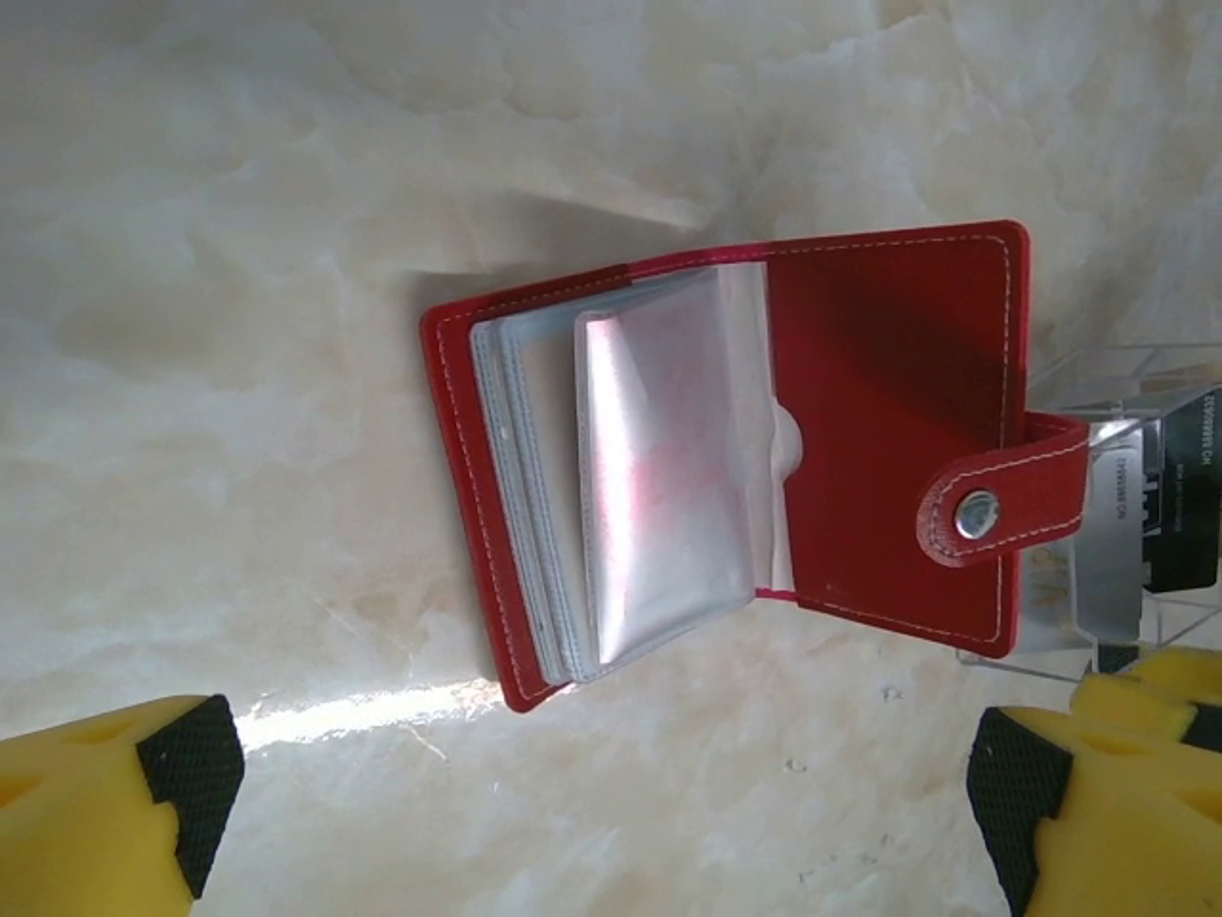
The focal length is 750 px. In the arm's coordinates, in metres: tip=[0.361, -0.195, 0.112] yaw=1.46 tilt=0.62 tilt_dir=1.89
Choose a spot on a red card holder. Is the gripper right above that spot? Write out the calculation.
Red card holder: at (726, 459)
Going straight down, the gripper lands at: (377, 538)
Offset right in the image ≈ 0.087 m
Offset up in the image ≈ 0.013 m
Image right, in the arm's axes = (cos(yaw), sin(yaw)) = (cos(1.46), sin(1.46)) = (0.111, 0.994)
Image up, in the arm's axes = (-sin(yaw), cos(yaw)) = (-0.994, 0.111)
Move = offset right × image right + offset up × image up = 0.087 × (0.111, 0.994) + 0.013 × (-0.994, 0.111) = (-0.003, 0.088) m
New position = tip + move = (0.361, -0.195) + (-0.003, 0.088) = (0.358, -0.107) m
Distance to move = √((-0.003)² + 0.088²) = 0.088 m
Lined up (within 0.02 m)? 0.088 ≥ 0.02, so no
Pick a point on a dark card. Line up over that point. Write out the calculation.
Dark card: at (1152, 520)
Going straight down, the gripper lands at: (377, 538)
Offset right in the image ≈ 0.275 m
Offset up in the image ≈ -0.026 m (as if seen from straight overhead; perspective puts the point's pixel above the landing spot)
Image right, in the arm's axes = (cos(yaw), sin(yaw)) = (cos(1.46), sin(1.46)) = (0.111, 0.994)
Image up, in the arm's axes = (-sin(yaw), cos(yaw)) = (-0.994, 0.111)
Move = offset right × image right + offset up × image up = 0.275 × (0.111, 0.994) + (-0.026) × (-0.994, 0.111) = (0.056, 0.270) m
New position = tip + move = (0.361, -0.195) + (0.056, 0.270) = (0.417, 0.075) m
Distance to move = √(0.056² + 0.270²) = 0.276 m
Lined up before the move (within 0.02 m)? 0.276 ≥ 0.02, so no
